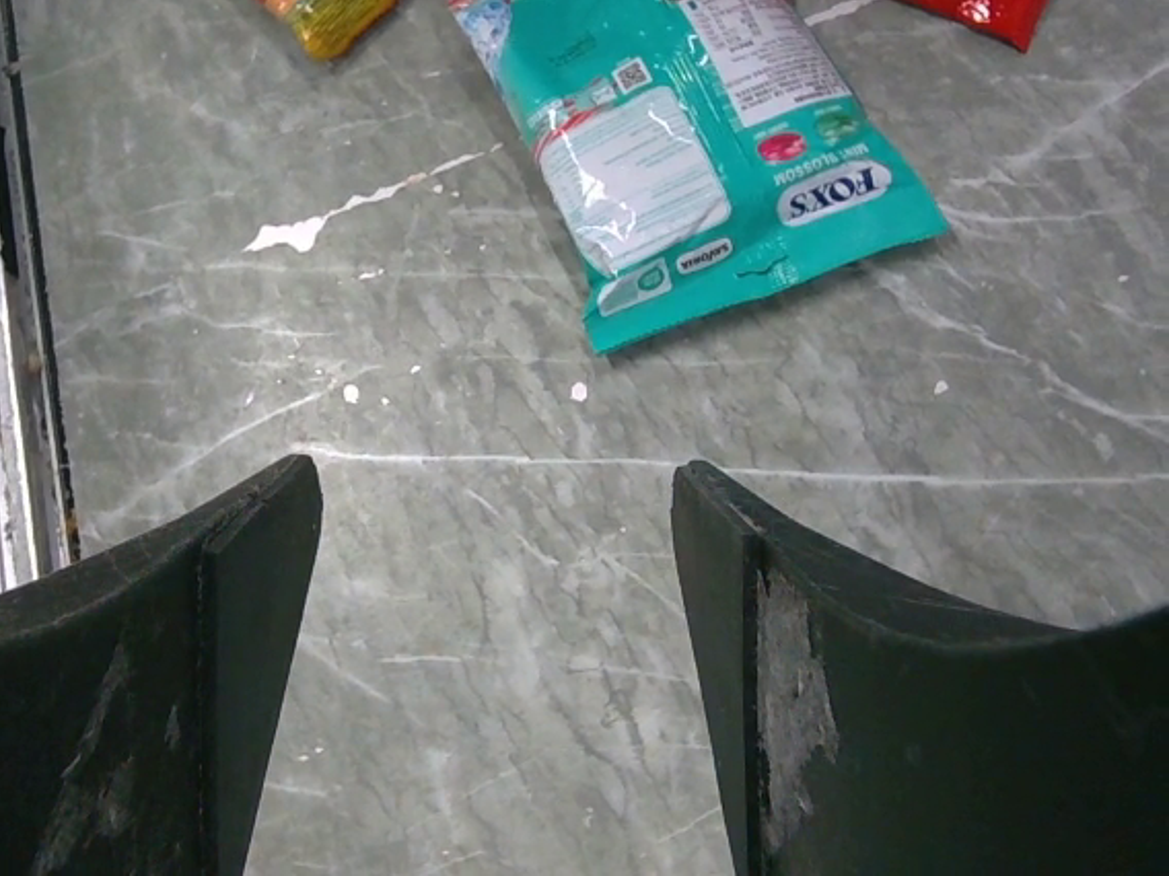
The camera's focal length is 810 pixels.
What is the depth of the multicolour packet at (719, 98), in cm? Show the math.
True span ~ 11.8 cm
Edge pixels: (544, 172), (825, 54)
Apparent span = sqrt((825 - 544)**2 + (172 - 54)**2) = 305 px
Distance from the camera = focal length * true span / apparent span = 810 * 11.8 / 305 = 31.3 cm
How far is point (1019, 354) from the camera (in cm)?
28.8
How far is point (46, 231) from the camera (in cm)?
39.3
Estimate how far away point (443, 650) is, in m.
0.30
